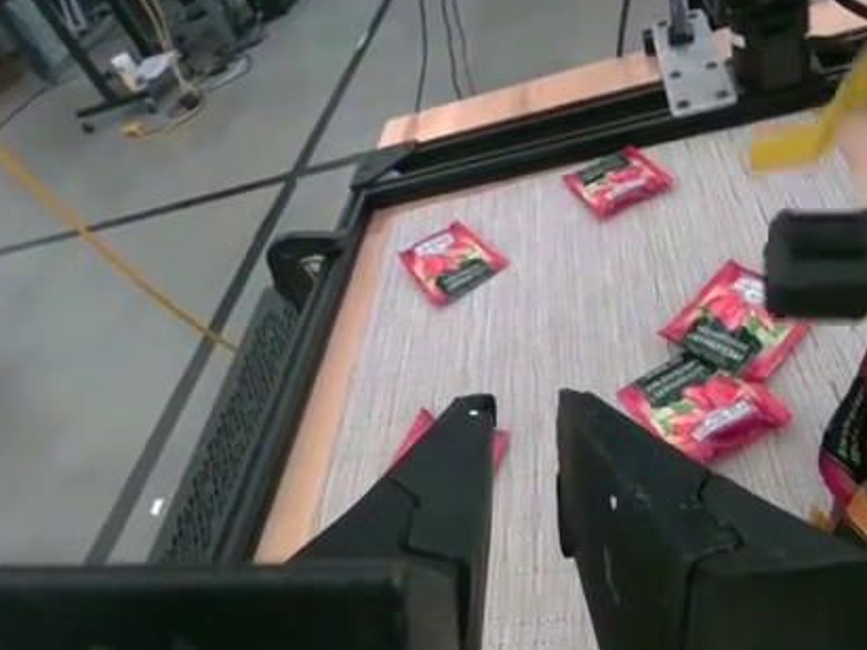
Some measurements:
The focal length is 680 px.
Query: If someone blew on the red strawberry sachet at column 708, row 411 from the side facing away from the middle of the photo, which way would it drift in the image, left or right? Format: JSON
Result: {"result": "left"}
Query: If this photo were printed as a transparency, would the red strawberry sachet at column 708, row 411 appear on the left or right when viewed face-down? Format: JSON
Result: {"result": "left"}
